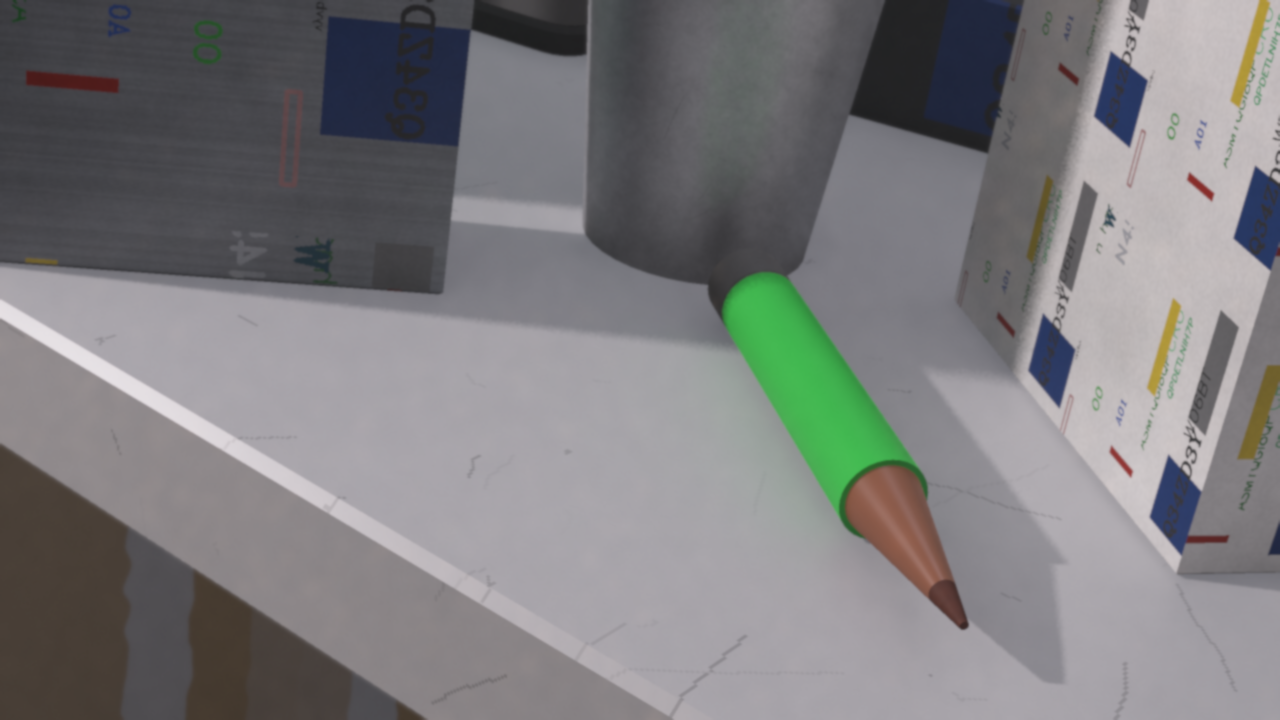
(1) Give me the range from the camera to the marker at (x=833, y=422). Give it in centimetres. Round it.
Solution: 33
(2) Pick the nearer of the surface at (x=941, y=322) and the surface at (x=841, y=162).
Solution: surface at (x=941, y=322)
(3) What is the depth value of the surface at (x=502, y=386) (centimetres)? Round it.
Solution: 36
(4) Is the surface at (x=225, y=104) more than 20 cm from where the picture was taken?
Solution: Yes.
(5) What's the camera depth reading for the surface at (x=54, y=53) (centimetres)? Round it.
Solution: 35
